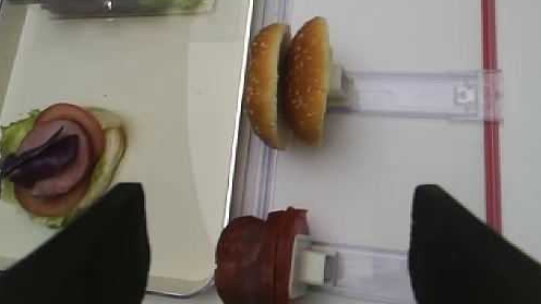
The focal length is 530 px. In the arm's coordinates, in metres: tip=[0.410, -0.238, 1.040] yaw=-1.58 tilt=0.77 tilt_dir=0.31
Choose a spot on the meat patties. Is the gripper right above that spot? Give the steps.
Meat patties: at (261, 259)
Spot straight below the gripper: (392, 255)
Error right in the image: about -0.079 m
Error up in the image: about -0.005 m
Image right, in the arm's axes = (cos(yaw), sin(yaw)) = (cos(-1.58), sin(-1.58)) = (-0.009, -1.000)
Image up, in the arm's axes = (-sin(yaw), cos(yaw)) = (1.000, -0.009)
Move = error right * image right + error up * image up = -0.079 * (-0.009, -1.000) + (-0.005) * (1.000, -0.009) = (-0.004, 0.079) m
Target = tip + move = (0.410, -0.238) + (-0.004, 0.079) = (0.406, -0.159) m
Distance to move = sqrt((-0.004)^2 + 0.079^2) = 0.079 m
Lined up (within 0.02 m)? 0.079 >= 0.02, so no
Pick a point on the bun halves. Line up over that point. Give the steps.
Bun halves: at (288, 83)
Spot straight below the gripper: (392, 255)
Error right in the image: about -0.057 m
Error up in the image: about 0.109 m
Image right, in the arm's axes = (cos(yaw), sin(yaw)) = (cos(-1.58), sin(-1.58)) = (-0.009, -1.000)
Image up, in the arm's axes = (-sin(yaw), cos(yaw)) = (1.000, -0.009)
Move = error right * image right + error up * image up = -0.057 * (-0.009, -1.000) + 0.109 * (1.000, -0.009) = (0.110, 0.056) m
Target = tip + move = (0.410, -0.238) + (0.110, 0.056) = (0.520, -0.182) m
Distance to move = sqrt(0.110^2 + 0.056^2) = 0.123 m
Lined up before the move (within 0.02 m)? 0.123 >= 0.02, so no
